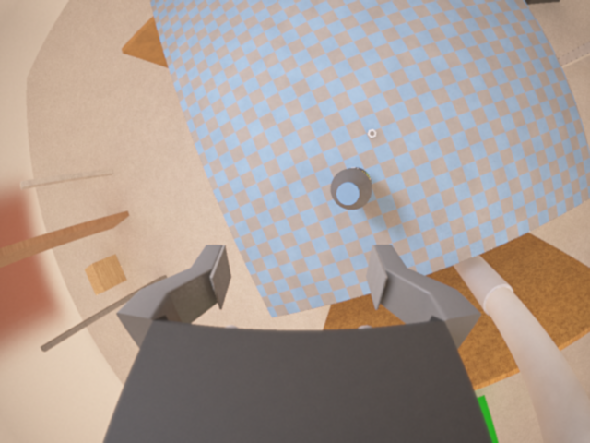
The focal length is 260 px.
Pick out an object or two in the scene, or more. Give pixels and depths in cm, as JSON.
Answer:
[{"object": "bottle", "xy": [350, 189], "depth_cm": 33.3}]

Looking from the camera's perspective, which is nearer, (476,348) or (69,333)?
(476,348)

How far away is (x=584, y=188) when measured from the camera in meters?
0.347

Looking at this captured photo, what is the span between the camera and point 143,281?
6.818ft

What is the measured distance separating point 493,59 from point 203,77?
2.349 feet

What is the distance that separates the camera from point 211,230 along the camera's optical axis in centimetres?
170.6

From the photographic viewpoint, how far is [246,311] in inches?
69.97

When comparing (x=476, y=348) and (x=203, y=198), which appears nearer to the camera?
(x=476, y=348)

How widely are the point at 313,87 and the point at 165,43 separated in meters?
0.508

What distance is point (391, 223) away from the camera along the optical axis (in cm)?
52.8

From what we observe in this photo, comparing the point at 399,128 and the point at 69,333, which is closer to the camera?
the point at 399,128

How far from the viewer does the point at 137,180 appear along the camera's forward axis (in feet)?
6.012

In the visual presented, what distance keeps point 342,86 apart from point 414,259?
411 millimetres

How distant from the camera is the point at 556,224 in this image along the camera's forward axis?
3.352 ft

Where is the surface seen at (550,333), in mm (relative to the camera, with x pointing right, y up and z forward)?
(631, -276, 363)

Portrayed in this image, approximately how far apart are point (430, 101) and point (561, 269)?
721 millimetres

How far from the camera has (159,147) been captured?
1696 millimetres

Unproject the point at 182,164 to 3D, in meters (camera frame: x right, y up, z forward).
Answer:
(-0.797, 0.400, 1.666)
